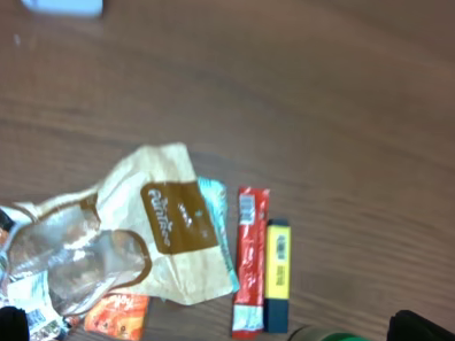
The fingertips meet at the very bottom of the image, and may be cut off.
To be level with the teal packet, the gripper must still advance 27.3 centimeters.
